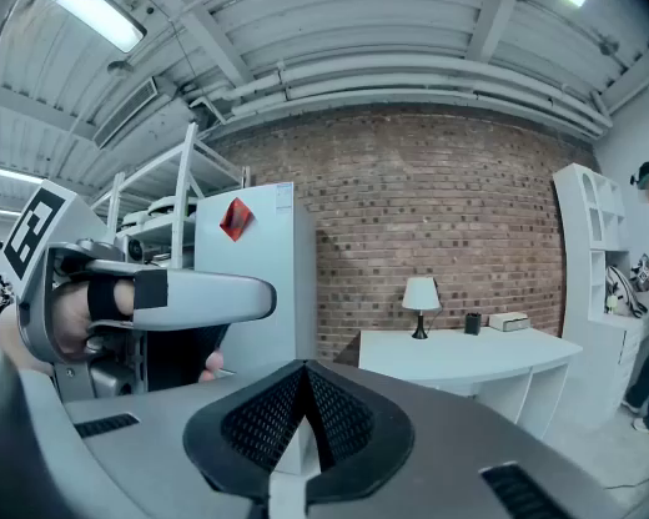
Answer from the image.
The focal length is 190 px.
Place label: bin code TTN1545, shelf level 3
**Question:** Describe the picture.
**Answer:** A wide-angle view from a gripper shows a room with a lamp on a pale table, a tall light-coloured cabinet or fridge, shelving, and a hand at the left.

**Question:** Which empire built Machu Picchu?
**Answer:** The Inca Empire

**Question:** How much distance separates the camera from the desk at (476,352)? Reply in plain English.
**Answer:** The depth at the desk at (476,352) is 29.1 inches.

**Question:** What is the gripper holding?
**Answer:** The gripper doesn't appear to be holding anything.

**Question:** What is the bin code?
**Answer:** TTN1545

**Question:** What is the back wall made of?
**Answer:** Brick

